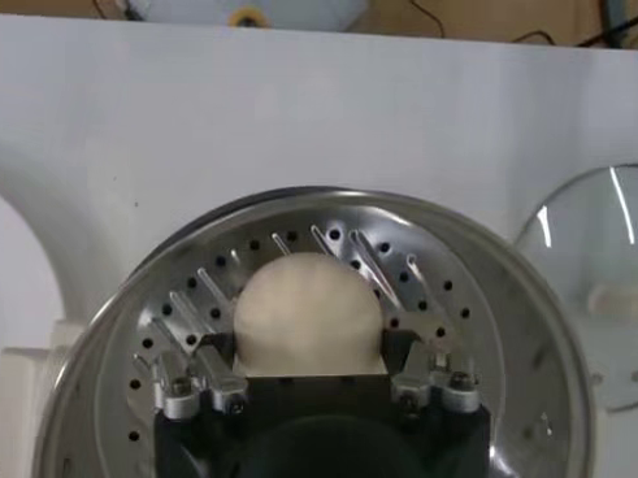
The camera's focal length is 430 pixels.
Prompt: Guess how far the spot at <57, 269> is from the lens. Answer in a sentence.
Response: Measured from the camera, the spot at <57, 269> is 38.3 centimetres away.

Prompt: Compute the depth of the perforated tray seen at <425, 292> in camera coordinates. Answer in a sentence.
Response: By my estimate, the perforated tray seen at <425, 292> is 29.9 centimetres from the camera.

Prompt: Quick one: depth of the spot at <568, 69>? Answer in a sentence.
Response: The distance between the lens and the spot at <568, 69> is 46.2 centimetres.

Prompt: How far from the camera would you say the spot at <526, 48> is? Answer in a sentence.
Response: The estimated depth of the spot at <526, 48> from the camera is 44.9 centimetres.

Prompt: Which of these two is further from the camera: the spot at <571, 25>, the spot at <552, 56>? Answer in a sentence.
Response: Of the spot at <571, 25> and the spot at <552, 56>, the camera is farther from the spot at <571, 25>.

